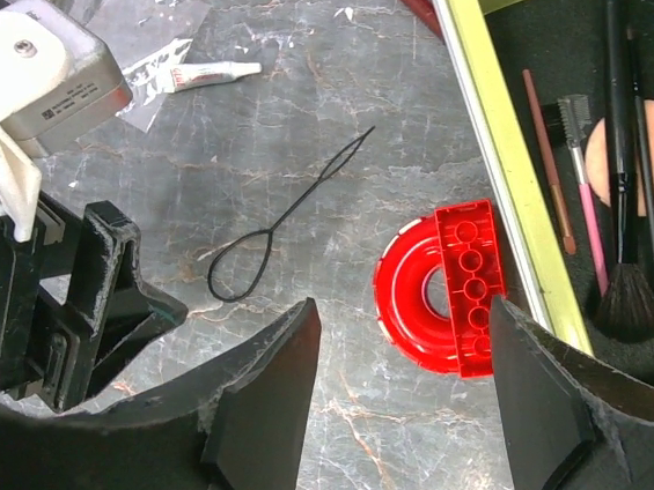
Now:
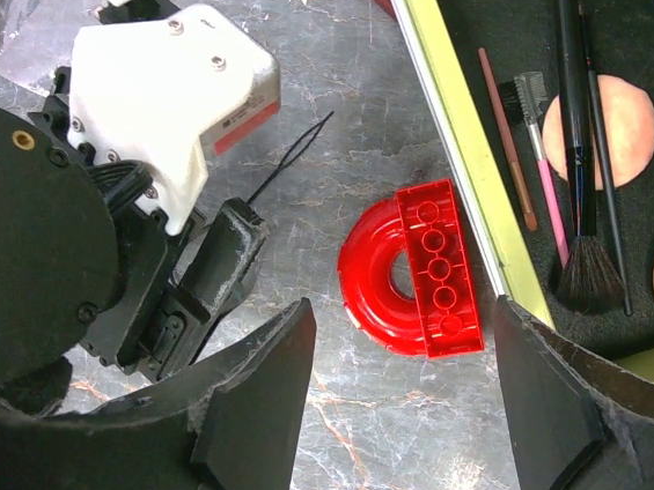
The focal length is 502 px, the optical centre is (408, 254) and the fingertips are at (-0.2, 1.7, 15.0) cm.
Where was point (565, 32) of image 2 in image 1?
[613, 55]
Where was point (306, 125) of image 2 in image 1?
[346, 139]
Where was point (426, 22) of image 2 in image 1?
[472, 39]
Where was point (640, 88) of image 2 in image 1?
out of view
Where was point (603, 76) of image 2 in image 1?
[650, 102]
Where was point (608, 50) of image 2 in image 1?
out of view
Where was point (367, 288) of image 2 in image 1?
[401, 304]
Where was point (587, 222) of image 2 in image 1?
[629, 249]
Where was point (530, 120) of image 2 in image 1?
[573, 143]
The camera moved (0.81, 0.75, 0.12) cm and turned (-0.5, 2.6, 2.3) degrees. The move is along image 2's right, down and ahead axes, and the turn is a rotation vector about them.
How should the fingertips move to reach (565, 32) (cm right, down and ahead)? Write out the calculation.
In image 1: (613, 55)
Lens distortion: small
Without the rotation = (613, 55) rotated by (0.5, -2.6, -2.3) degrees = (580, 46)
Disparity in x = 580 - 565 = 15 px
Pixels from centre = 580 - 408 = 172 px
Depth = (focal length * move right - pixels from centre * move ahead) / disparity = (502 * 0.81 - 172 * 0.12) / 15 = (406.62 - 20.64) / 15 = 385.98 / 15 = 25.7 cm
Right of the camera = (x - centre x) * depth / focal length = (565 - 408) * 25.7 / 502 = 8.0 cm
Down from the camera = (y - centre y) * depth / focal length = (32 - 254) * 25.7 / 502 = -11.4 cm
Offset = (right, down, depth) - fingertips = (8.0, -11.4, 25.7) - (-0.2, 1.7, 15.0) = (8.2, -13.1, 10.7) cm
Would closing now pinch that exact spot? no
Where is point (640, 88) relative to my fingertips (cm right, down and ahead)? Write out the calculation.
In image 1: out of view, so can't triangulate
Estimated depth: about 26.8 cm
Right of the camera: about 12.5 cm
Down from the camera: about -9.0 cm
Offset = (right, down, depth) - fingertips = (12.5, -9.0, 26.8) - (-0.2, 1.7, 15.0) = (12.7, -10.7, 11.8) cm
Would closing now pinch that exact spot? no
